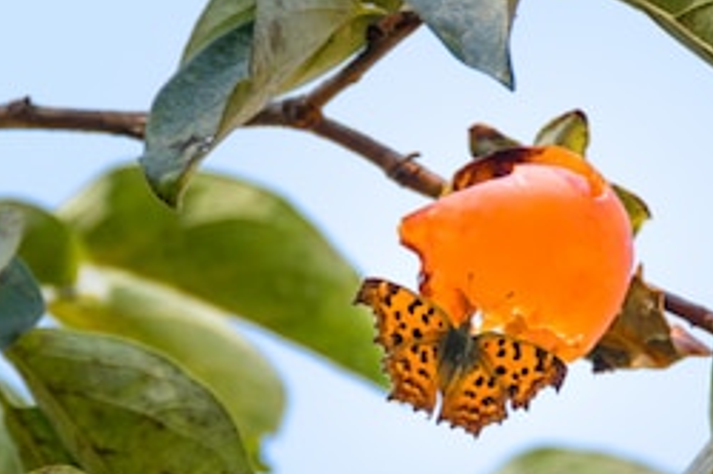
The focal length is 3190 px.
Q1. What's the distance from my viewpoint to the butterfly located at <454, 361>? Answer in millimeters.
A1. 815 mm.

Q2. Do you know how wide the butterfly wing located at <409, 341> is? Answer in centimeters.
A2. 1.9 cm.

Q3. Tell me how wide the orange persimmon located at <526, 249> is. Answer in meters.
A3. 0.056 m.

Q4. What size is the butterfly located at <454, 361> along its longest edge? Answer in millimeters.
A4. 52 mm.

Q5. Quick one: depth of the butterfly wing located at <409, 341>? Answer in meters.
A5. 0.823 m.

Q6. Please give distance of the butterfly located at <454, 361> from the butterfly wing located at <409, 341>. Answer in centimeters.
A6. 1.6 cm.

